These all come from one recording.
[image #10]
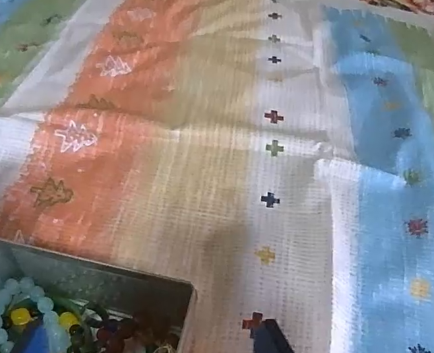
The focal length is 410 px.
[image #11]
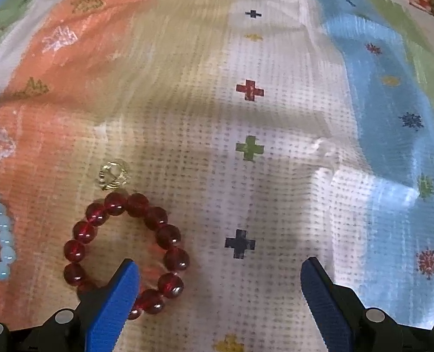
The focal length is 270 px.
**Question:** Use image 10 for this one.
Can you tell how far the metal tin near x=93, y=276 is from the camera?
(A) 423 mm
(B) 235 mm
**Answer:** (B)

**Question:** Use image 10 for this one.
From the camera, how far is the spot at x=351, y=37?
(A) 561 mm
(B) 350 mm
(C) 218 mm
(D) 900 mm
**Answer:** (A)

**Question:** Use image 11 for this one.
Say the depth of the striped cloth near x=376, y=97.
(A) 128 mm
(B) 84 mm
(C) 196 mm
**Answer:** (C)

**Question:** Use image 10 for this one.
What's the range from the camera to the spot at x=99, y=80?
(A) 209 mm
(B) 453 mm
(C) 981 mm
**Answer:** (B)

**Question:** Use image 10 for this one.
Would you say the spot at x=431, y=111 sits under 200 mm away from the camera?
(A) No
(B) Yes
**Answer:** (A)

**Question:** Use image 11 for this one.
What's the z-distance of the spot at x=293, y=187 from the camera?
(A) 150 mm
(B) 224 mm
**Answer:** (A)

